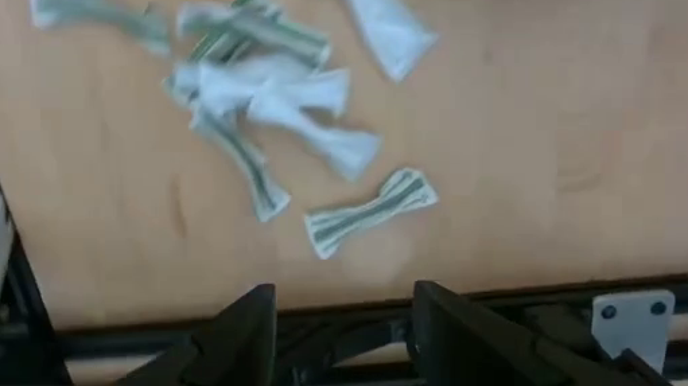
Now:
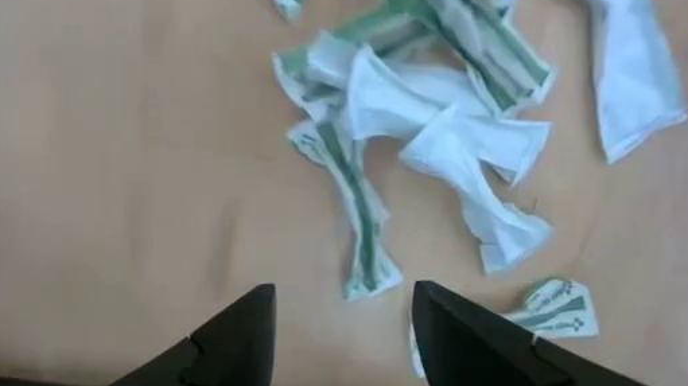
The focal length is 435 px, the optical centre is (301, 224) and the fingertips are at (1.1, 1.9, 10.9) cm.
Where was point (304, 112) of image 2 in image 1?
[190, 110]
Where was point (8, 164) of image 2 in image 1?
[39, 190]
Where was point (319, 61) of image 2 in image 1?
[182, 76]
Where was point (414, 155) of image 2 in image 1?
[253, 116]
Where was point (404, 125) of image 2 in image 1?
[242, 99]
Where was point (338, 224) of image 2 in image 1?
[237, 173]
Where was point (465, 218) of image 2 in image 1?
[307, 147]
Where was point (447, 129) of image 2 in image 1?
[269, 94]
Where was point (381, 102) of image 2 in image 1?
[220, 90]
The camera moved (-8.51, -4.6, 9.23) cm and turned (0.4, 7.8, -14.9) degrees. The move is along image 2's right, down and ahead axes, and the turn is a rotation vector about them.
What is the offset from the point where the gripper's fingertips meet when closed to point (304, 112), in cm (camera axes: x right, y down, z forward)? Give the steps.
Same point in image 1: (190, 110)
Lens distortion: small
With the camera's turn undone = (190, 110) rotated by (-0.4, -7.8, 14.9) degrees = (160, 75)
Disparity in x = 160 - 304 = -144 px
Pixels from centre = 160 - 301 = -141 px
Depth = (focal length · move right - pixels from centre · move ahead) / disparity = (435 · (-8.51) - (-141) · 9.23) / (-144) = (-3701.85 - (-1301.43)) / (-144) = -2400.42 / (-144) = 16.7 cm
Right of the camera = (x - centre x) · depth / focal length = (304 - 301) · 16.7 / 435 = 0.1 cm
Down from the camera = (y - centre y) · depth / focal length = (112 - 224) · 16.7 / 435 = -4.3 cm
From the fingertips = (right, down, depth) - fingertips = (0.1, -4.3, 16.7) - (1.1, 1.9, 10.9) = (-1.0, -6.2, 5.8) cm
Between the fingers? no
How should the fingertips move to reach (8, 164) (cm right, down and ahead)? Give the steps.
Same point in image 1: (39, 190)
Lens distortion: small
With the camera's turn undone = (39, 190) rotated by (-0.4, -7.8, 14.9) degrees = (-29, 109)
Disparity in y = 109 - 164 = -55 px
Pixels from centre = 109 - 224 = -115 px
Depth = (focal length · move down - pixels from centre · move ahead) / disparity = (435 · (-4.6) - (-115) · 9.23) / (-55) = (-2001 - (-1061.45)) / (-55) = -939.55 / (-55) = 17.1 cm
Right of the camera ≈ -11.7 cm
Down from the camera ≈ -2.4 cm
From the fingertips = (right, down, depth) - fingertips = (-11.7, -2.4, 17.1) - (1.1, 1.9, 10.9) = (-12.8, -4.3, 6.2) cm
Between the fingers? no
